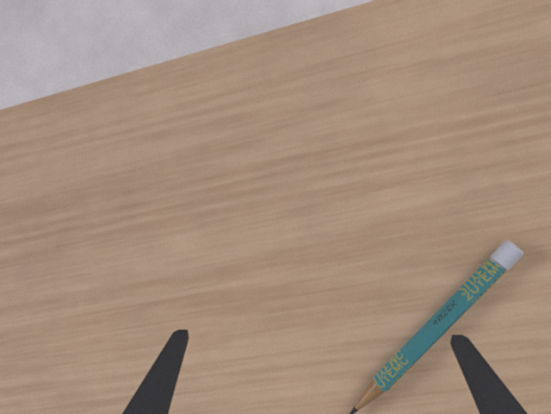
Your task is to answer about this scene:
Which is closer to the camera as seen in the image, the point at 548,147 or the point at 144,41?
the point at 548,147

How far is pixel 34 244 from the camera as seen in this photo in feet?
0.892

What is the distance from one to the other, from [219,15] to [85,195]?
0.127m

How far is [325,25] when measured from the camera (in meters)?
0.229

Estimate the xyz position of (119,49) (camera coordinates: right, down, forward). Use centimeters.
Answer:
(-8.8, -8.8, 25.4)

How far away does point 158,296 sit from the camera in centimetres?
25.9

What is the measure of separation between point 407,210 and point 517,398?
10.9 cm

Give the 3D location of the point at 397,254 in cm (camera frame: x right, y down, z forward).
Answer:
(6.3, 2.4, 23.2)

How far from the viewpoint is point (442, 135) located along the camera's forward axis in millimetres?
223

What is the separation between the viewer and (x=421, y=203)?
228 millimetres

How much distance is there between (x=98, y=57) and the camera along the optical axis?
25.7 cm

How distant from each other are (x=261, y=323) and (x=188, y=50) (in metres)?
0.155

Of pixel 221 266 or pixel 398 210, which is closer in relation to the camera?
pixel 398 210

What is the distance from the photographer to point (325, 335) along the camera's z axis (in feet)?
0.796

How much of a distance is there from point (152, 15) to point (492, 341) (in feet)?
0.814

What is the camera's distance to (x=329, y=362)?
244 mm
